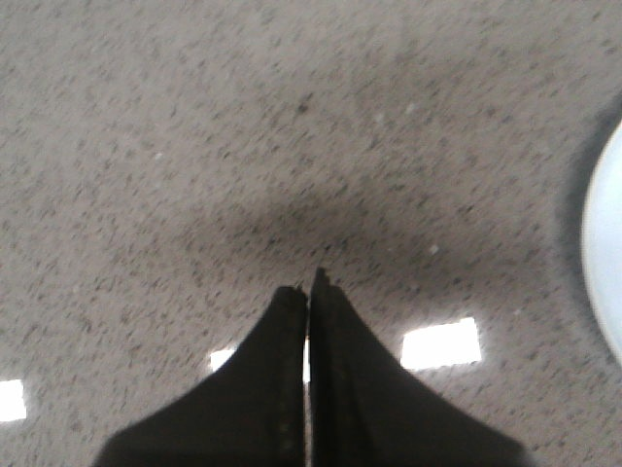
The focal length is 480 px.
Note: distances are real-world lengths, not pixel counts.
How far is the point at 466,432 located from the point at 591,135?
0.201 metres

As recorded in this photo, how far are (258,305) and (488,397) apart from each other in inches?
4.49

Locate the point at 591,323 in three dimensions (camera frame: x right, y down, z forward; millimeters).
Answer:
(125, 50, 215)

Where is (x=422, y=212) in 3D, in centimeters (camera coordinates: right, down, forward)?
(5.3, 0.0, 22.7)

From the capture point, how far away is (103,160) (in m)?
0.248

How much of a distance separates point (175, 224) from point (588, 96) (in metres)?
0.206

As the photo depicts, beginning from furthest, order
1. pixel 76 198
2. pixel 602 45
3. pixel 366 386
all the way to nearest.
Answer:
pixel 76 198, pixel 602 45, pixel 366 386

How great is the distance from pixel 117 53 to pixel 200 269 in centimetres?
12.2

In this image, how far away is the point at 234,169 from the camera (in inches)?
9.42

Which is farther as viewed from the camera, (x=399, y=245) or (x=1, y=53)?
(x=1, y=53)

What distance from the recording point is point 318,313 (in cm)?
10.9

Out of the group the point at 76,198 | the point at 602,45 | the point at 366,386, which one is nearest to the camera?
the point at 366,386

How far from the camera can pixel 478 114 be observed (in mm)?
227

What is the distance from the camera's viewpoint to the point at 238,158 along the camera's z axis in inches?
9.43

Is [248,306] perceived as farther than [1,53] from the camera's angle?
No

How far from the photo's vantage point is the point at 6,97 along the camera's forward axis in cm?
25.7

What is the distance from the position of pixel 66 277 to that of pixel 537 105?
0.246 metres

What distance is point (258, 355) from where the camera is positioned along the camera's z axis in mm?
84

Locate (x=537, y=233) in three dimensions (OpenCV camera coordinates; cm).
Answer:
(10.4, 1.0, 22.0)

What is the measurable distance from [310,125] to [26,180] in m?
0.152

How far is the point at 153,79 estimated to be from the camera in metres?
0.248

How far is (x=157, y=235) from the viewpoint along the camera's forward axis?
0.242 metres

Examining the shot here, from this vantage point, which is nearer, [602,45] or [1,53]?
[602,45]
